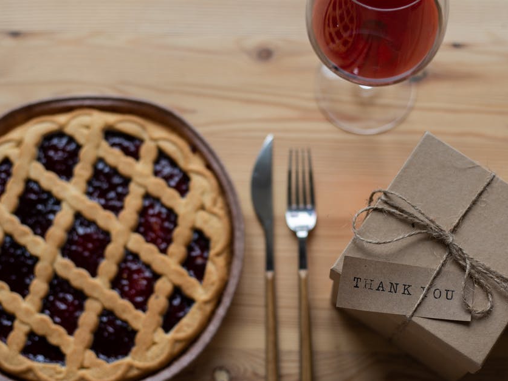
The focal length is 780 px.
the wine glass base depth estimate:
0.649 m
the thank you tag range from camera:
0.500 m
the thank you tag real-world length:
0.084 m
the wine glass base real-world length:
0.078 m
